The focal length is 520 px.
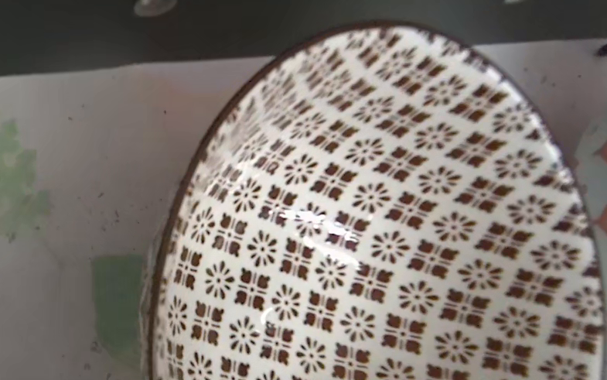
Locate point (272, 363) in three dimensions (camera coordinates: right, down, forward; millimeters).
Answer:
(-9, 48, 156)

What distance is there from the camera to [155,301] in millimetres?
86

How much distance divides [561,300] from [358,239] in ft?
0.158

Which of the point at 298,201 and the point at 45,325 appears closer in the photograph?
the point at 45,325

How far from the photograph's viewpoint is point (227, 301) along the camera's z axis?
5.86 inches

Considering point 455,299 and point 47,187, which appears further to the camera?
point 455,299

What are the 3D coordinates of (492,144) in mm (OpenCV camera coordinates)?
(42, -10, 151)

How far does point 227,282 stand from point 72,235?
0.046 m

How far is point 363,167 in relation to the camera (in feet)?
0.500

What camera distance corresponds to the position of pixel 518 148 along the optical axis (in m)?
0.151

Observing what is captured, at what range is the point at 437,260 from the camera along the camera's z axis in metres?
0.163

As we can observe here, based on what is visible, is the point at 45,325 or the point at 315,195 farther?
the point at 315,195

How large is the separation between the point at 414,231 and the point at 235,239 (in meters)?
0.049

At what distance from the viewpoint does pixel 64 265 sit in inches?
5.20

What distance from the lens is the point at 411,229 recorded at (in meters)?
0.162

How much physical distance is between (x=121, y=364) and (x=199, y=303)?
2.8 centimetres

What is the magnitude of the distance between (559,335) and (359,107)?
7.3 cm

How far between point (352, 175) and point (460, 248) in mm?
34

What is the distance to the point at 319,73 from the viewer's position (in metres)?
0.121

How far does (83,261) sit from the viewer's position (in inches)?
5.33

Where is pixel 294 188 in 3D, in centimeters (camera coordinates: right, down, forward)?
(-0.4, 0.0, 15.1)
